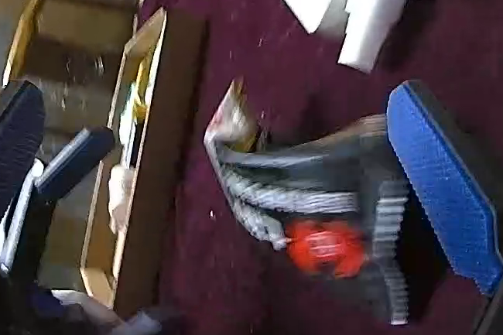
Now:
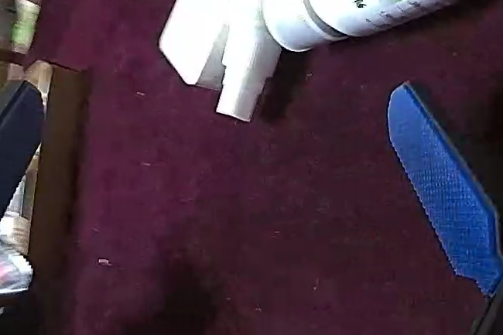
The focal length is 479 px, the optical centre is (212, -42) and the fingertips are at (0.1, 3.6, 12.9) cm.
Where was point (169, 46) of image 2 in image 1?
out of view
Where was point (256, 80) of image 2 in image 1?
[380, 27]
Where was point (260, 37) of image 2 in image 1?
out of view
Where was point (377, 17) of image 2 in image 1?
out of view
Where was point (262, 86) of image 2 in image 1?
[386, 34]
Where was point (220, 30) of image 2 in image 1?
out of view
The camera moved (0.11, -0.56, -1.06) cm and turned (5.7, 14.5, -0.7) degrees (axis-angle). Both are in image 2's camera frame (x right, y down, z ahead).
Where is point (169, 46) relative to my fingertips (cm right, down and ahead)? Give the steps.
Match in image 1: out of view, so can't triangulate
Depth by eye: about 24.6 cm
Right of the camera = (x - centre x) * depth / focal length = (169 - 212) * 24.6 / 479 = -2.2 cm
Down from the camera = (y - centre y) * depth / focal length = (46 - (-42)) * 24.6 / 479 = 4.5 cm
Offset = (right, down, depth) - fingertips = (-2.2, 4.5, 24.6) - (0.1, 3.6, 12.9) = (-2.3, 0.9, 11.7) cm
If I closed now, would that point be between the fingertips? no
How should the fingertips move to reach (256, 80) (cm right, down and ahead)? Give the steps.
Match in image 1: (380, 27)
Lens distortion: small
Corrected for the turn = (380, 27) rotated by (-5.7, -14.5, 0.7) degrees = (253, 73)
Disparity in y = 73 - 80 = -7 px, too small to triangulate
Depth by eye: about 18.8 cm
Right of the camera = (x - centre x) * depth / focal length = (256 - 212) * 18.8 / 479 = 1.7 cm
Down from the camera = (y - centre y) * depth / focal length = (80 - (-42)) * 18.8 / 479 = 4.8 cm
Offset = (right, down, depth) - fingertips = (1.7, 4.8, 18.8) - (0.1, 3.6, 12.9) = (1.6, 1.2, 5.9) cm
If I closed now, would that point be between the fingertips? no
